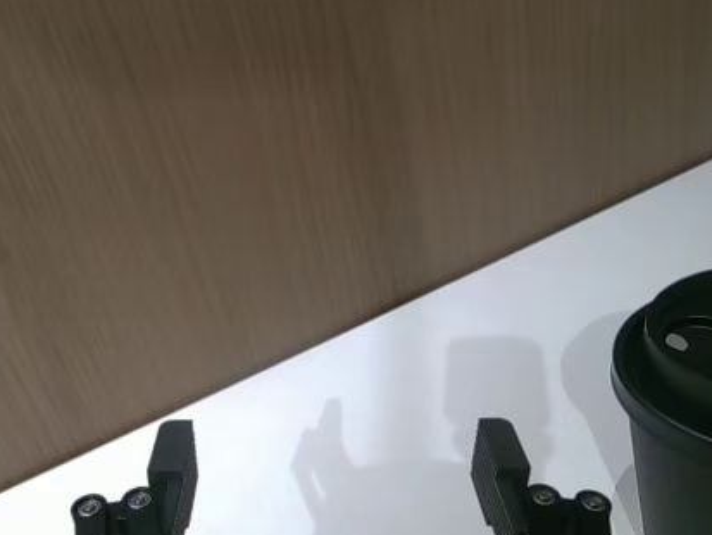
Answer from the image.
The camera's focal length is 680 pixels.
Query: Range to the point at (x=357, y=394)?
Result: 38.4 cm
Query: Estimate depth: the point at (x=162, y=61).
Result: 33.3 cm
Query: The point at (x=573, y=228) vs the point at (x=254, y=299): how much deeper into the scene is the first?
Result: 10.8 cm
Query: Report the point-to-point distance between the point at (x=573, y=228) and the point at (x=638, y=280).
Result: 8.8 cm
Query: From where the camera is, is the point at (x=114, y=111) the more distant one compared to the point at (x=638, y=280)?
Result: nope
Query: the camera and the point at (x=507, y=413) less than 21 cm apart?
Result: nope
